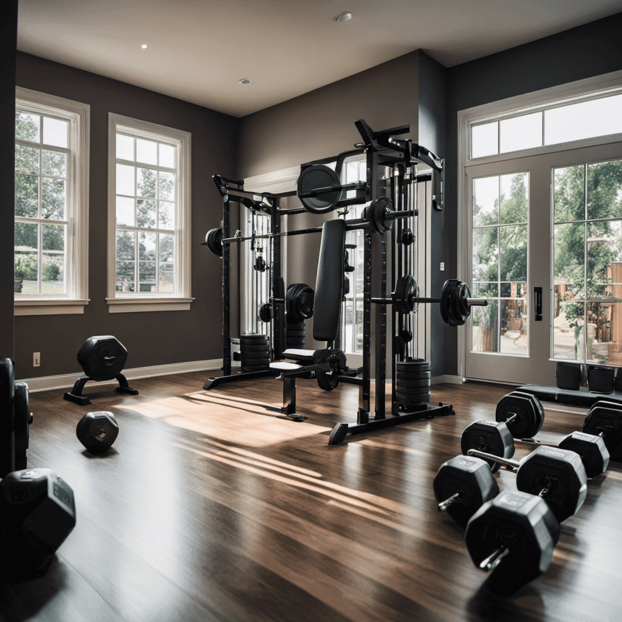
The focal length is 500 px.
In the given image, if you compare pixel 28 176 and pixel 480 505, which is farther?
pixel 28 176

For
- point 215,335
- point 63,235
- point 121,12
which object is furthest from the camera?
point 215,335

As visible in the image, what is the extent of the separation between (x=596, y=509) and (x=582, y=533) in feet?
0.89

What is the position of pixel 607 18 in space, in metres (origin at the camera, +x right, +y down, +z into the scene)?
(2.45, -2.42, 4.10)

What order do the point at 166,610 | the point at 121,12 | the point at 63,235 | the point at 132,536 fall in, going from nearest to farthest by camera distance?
the point at 166,610 < the point at 132,536 < the point at 121,12 < the point at 63,235

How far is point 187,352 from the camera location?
598 cm

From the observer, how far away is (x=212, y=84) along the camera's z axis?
18.0 feet

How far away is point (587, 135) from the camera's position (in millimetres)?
4270

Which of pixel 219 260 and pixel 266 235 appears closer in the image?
pixel 266 235

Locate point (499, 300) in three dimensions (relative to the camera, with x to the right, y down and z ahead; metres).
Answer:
(1.83, -0.10, 4.80)

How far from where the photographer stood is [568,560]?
1669 millimetres

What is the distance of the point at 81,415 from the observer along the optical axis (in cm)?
374

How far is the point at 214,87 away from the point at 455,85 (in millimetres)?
2623

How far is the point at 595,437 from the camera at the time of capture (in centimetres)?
237

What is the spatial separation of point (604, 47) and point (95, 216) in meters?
4.94

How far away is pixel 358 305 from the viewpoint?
17.9 ft

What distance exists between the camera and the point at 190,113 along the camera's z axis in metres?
6.03

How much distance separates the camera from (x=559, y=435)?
10.3 feet

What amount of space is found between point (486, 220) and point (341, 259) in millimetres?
2267

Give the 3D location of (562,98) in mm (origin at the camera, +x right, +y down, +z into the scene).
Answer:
(2210, -1868, 4355)

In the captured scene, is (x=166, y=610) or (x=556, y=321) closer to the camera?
(x=166, y=610)

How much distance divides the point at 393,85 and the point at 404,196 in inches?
65.7

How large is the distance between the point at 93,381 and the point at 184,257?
1.78 meters
